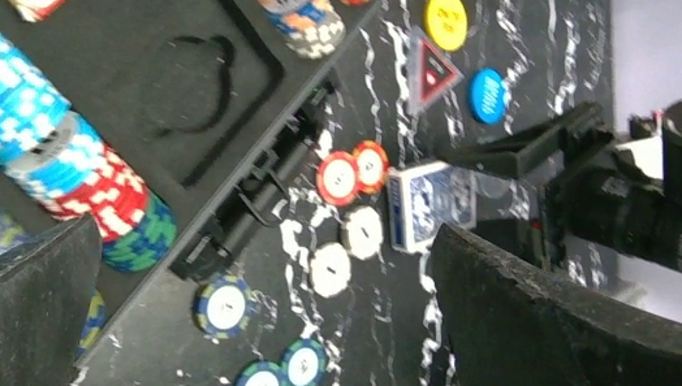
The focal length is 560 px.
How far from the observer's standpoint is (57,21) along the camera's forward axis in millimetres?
228

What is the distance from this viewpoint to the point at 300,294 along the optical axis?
1.333ft

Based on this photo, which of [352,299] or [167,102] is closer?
[167,102]

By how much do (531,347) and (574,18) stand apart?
646mm

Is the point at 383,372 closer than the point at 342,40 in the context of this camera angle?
No

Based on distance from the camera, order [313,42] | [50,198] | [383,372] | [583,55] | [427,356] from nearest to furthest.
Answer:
[50,198] → [313,42] → [383,372] → [427,356] → [583,55]

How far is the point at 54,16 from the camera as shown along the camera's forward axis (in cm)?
22.7

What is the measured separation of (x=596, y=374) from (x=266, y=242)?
1.035 ft

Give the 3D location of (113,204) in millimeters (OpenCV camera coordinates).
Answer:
(-101, 5, 240)

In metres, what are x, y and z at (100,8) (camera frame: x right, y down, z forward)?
(-0.109, -0.084, 0.240)

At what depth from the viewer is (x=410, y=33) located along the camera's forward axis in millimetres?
466

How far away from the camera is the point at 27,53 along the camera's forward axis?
22.1 cm

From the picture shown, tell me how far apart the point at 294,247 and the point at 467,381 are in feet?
0.923

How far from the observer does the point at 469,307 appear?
0.406 ft

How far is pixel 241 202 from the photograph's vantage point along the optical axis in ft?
1.112

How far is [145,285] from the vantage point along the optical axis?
0.876 feet

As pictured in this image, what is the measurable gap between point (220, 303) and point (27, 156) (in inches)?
6.65

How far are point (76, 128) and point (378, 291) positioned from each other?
29.4 cm

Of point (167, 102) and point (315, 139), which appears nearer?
point (167, 102)

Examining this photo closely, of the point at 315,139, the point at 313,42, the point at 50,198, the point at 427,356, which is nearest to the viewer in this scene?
the point at 50,198

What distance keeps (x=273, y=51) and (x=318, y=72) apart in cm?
3.3

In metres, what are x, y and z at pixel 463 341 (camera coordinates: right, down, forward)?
(0.026, 0.031, 0.127)

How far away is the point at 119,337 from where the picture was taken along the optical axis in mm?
314
